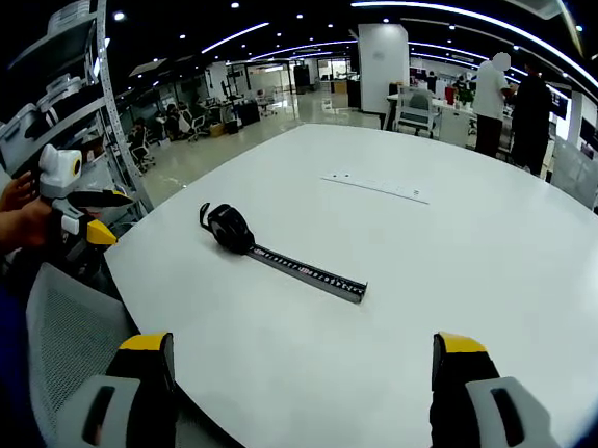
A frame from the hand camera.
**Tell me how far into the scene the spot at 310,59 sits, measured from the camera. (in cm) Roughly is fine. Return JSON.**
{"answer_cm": 532}

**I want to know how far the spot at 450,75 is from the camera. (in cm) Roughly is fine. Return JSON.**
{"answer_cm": 364}

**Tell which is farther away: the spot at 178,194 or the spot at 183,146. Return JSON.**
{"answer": "spot at 183,146"}

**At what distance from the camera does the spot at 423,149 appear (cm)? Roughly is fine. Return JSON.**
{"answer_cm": 76}

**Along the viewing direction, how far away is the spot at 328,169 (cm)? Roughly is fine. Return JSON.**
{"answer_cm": 66}

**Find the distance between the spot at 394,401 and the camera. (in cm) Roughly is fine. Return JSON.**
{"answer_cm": 18}

